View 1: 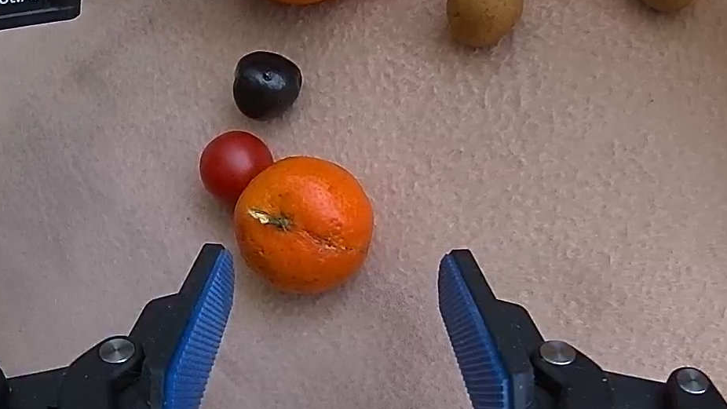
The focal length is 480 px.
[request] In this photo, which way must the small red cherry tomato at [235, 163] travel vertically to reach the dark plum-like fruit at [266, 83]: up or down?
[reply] up
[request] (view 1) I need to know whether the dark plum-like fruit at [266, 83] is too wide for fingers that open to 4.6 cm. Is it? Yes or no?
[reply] No
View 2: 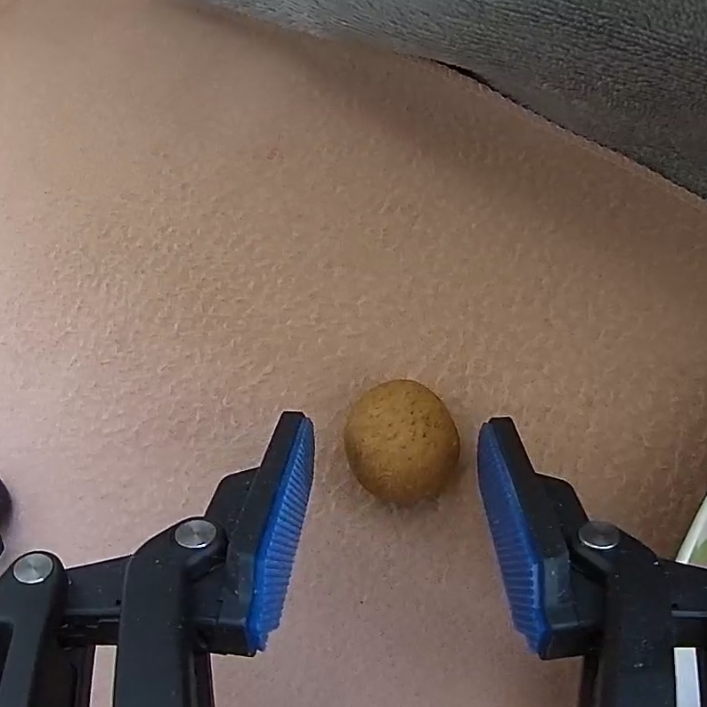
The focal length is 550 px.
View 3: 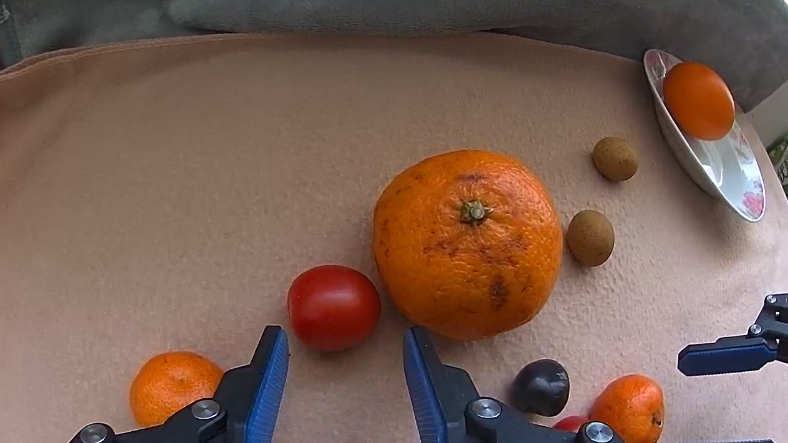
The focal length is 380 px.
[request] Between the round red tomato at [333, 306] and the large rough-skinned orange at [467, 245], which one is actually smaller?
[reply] round red tomato
